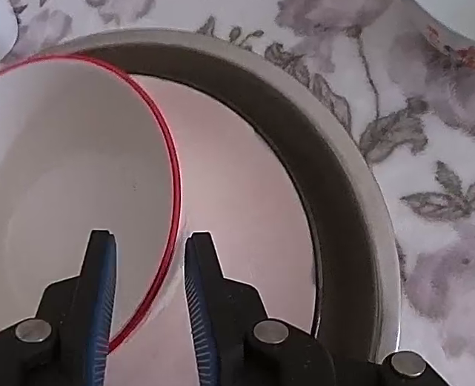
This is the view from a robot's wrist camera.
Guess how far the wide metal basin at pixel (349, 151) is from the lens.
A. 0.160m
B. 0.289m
A. 0.160m
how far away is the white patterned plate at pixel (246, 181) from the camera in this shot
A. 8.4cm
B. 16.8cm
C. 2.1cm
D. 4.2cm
B. 16.8cm
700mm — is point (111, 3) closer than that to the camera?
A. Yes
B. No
A. Yes
